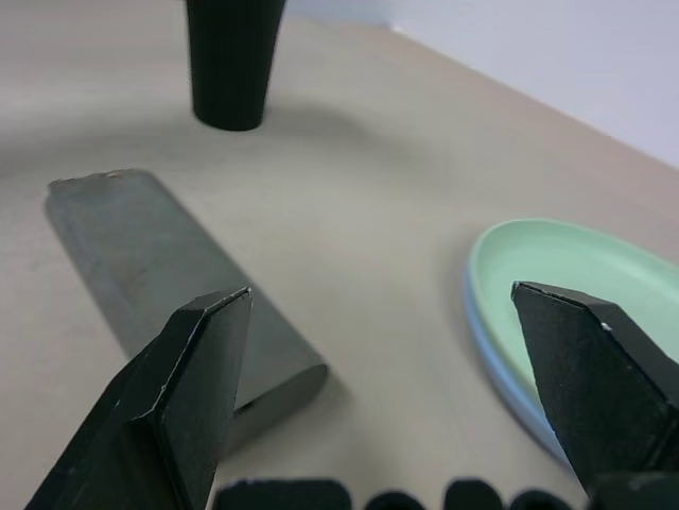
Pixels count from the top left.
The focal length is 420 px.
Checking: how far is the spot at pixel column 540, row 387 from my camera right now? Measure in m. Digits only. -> 0.090
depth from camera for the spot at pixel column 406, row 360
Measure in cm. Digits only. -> 19.9
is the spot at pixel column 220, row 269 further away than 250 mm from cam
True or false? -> false
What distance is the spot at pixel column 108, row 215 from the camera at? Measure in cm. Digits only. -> 18.6
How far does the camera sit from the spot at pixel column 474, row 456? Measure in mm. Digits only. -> 171
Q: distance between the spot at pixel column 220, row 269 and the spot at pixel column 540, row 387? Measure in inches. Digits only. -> 5.1
